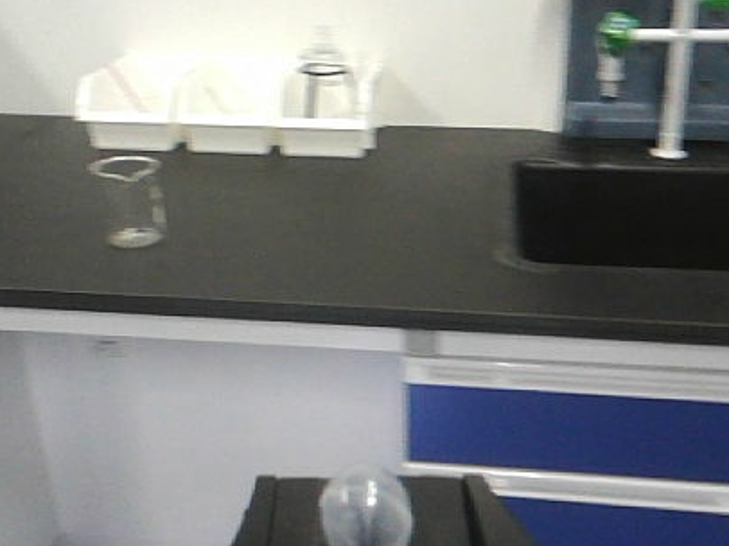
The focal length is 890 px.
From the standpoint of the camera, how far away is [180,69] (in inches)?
62.93

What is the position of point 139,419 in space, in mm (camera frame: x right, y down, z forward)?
(-365, 239, 1436)

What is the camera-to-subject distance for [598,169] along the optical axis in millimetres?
1344

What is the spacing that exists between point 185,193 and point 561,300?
587mm

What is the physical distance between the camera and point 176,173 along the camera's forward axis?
4.416ft

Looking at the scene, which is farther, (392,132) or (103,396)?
(392,132)

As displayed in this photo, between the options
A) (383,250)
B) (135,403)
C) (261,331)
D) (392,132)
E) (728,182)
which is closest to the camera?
(261,331)

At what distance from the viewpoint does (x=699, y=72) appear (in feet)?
4.793

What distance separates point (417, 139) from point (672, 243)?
0.448 m

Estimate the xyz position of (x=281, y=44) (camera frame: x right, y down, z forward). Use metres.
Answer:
(-0.145, -0.400, 1.569)

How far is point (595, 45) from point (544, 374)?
2.444ft

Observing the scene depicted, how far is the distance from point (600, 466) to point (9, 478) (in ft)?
3.075

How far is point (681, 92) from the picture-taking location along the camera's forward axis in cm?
137.0

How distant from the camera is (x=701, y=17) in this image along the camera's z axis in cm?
142.5

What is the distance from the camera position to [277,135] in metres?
1.446

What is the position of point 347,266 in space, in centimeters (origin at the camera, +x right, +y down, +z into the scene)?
(-1.9, -0.7, 102.5)

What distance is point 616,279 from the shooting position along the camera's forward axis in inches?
38.78

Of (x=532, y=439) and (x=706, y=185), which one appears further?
(x=706, y=185)

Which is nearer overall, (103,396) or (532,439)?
(532,439)

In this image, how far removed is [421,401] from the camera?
3.188 feet

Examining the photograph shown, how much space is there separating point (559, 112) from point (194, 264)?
0.796 metres

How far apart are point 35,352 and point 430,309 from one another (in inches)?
30.46

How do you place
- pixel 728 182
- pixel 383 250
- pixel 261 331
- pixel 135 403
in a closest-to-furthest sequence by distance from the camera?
pixel 261 331 < pixel 383 250 < pixel 728 182 < pixel 135 403
